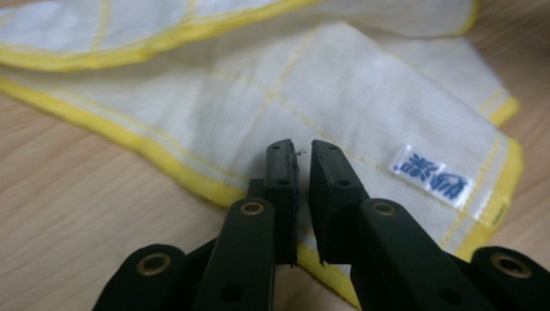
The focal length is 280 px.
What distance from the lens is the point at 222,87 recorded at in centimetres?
11.6

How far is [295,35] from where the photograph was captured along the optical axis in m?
0.12

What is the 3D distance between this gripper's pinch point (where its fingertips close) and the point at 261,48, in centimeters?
5.8

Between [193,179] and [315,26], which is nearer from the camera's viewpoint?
[193,179]

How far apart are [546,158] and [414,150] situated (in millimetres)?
77

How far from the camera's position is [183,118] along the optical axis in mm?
109

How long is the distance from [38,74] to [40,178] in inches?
2.10

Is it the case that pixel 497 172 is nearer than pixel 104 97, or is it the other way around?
pixel 497 172

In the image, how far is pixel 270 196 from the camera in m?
0.07

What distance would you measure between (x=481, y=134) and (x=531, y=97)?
0.07 meters

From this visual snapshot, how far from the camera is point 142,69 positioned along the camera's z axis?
0.12 meters

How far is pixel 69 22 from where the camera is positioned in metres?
0.14

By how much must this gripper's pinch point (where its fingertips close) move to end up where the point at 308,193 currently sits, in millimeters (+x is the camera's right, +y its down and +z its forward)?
(2, 6, -16)

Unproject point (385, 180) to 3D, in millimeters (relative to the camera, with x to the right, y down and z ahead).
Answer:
(39, 9, 99)

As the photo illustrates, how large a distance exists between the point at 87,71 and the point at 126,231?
8.0 centimetres

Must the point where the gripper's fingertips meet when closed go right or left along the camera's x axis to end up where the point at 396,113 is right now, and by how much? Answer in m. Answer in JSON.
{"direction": "right", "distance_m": 0.037}

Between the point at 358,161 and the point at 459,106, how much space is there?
0.157 feet

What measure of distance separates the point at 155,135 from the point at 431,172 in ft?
0.34

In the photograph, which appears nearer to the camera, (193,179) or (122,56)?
(193,179)

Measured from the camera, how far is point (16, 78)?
0.420 ft

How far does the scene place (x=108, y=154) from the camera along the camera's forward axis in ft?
0.38

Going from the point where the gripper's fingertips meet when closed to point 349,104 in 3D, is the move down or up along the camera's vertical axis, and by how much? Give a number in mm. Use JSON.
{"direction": "up", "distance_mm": 28}

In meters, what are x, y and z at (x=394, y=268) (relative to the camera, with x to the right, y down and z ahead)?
(0.022, 0.021, 0.052)

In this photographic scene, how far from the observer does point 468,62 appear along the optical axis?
0.14 metres

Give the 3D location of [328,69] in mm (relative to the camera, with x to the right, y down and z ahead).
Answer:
(22, -36, 116)
